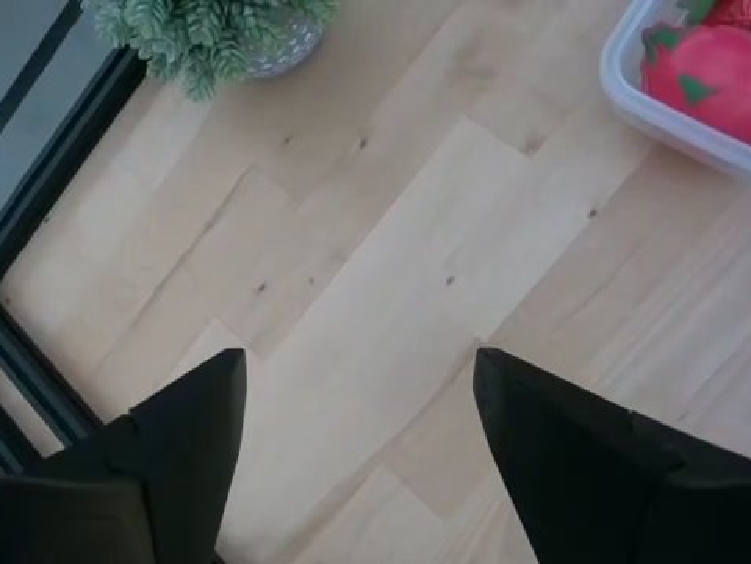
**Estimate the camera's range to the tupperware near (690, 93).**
0.229 m

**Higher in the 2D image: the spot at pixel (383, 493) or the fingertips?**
the fingertips

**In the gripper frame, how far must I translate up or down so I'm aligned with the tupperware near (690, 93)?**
up 0.060 m

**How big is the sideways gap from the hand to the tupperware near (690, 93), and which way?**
right 0.159 m

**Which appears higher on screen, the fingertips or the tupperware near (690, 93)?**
the tupperware near (690, 93)

